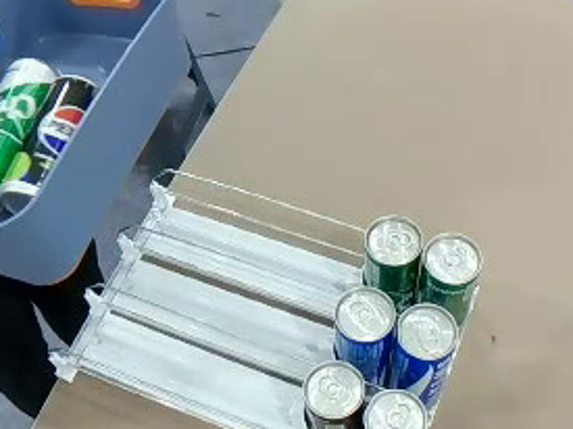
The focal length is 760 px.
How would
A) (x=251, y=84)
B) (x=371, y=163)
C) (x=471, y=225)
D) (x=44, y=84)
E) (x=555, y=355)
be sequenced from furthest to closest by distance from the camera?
1. (x=251, y=84)
2. (x=371, y=163)
3. (x=471, y=225)
4. (x=555, y=355)
5. (x=44, y=84)

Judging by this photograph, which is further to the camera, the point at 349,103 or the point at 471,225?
the point at 349,103

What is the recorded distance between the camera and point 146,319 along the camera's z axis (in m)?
0.778

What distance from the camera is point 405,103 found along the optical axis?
3.034 feet

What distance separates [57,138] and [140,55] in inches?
3.73

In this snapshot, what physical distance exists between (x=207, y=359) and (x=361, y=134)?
1.097 feet

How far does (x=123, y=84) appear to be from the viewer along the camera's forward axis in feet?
1.896

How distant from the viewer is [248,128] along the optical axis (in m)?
0.918

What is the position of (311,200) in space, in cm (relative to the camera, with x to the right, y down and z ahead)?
(2.8, -1.6, 85.3)

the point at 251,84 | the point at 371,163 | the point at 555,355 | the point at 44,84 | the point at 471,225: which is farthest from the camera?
the point at 251,84

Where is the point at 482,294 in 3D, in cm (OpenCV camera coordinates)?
(20.8, 8.3, 77.4)

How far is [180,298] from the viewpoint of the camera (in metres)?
0.789

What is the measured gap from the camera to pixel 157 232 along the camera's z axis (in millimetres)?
837

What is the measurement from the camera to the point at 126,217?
1.944 m

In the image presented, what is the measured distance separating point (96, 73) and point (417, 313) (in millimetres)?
364

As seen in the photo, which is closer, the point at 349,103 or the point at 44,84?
the point at 44,84

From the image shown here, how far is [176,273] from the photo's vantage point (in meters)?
0.810

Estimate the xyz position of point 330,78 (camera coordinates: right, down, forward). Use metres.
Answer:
(0.055, -0.177, 0.955)

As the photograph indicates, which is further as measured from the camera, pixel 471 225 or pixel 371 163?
pixel 371 163

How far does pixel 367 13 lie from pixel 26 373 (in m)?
0.769

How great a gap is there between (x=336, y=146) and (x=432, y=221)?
151mm

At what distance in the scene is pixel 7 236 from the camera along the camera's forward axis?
50.4 centimetres

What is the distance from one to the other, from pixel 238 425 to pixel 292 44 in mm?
525
